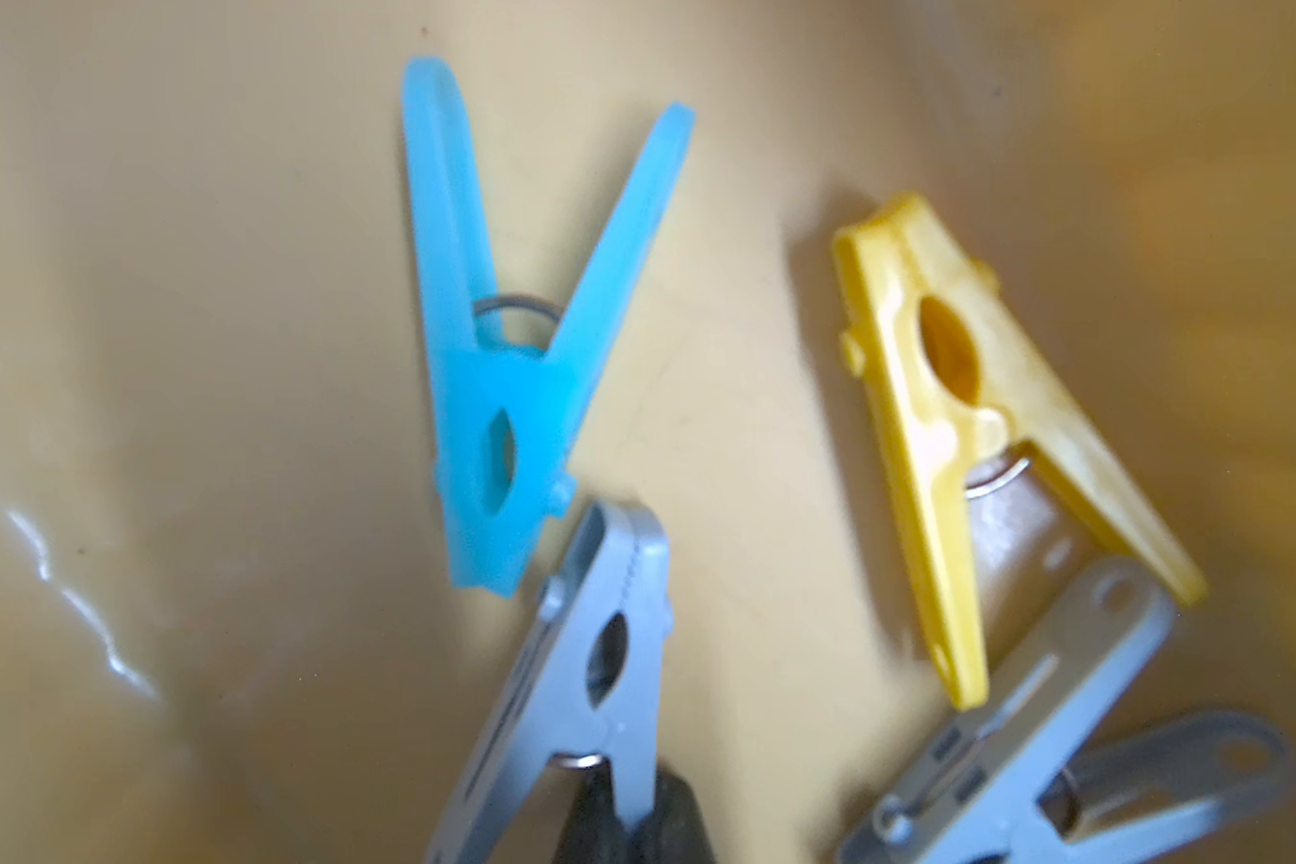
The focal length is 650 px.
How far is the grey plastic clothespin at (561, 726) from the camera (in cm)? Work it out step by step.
Real span ≈ 2.1 cm
Edge pixels: (500, 698), (654, 768)
Span in the image = √((654 - 500)² + (768 - 698)²) = 169 px
Depth = focal length · real span / span in the image = 650 · 2.1 / 169 = 8.1 cm
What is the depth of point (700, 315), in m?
0.079
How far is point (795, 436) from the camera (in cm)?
8.1
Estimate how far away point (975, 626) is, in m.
0.078
